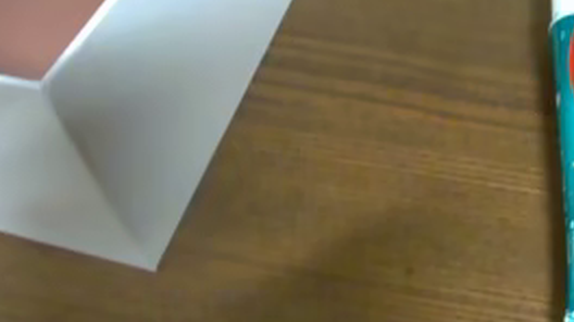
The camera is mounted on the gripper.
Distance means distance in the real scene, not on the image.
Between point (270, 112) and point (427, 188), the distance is 6.8 cm.
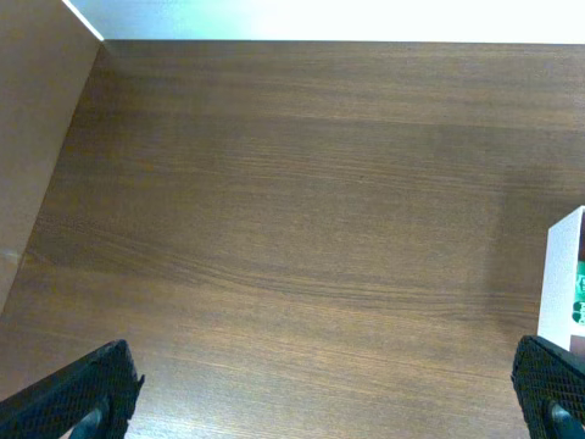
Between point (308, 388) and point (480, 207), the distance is 32.5 cm.
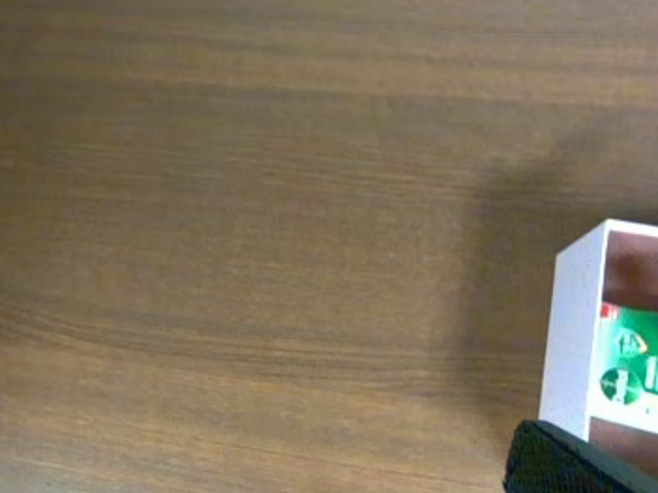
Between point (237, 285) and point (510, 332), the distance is 23.1 cm.
